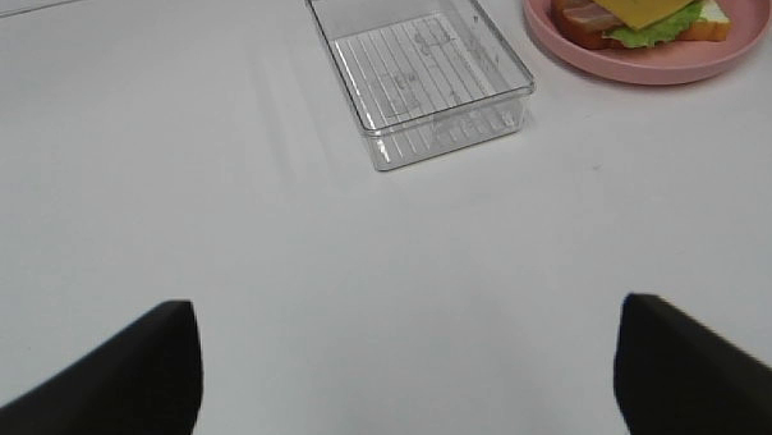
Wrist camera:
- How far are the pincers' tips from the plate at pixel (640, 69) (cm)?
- 43.7 cm.
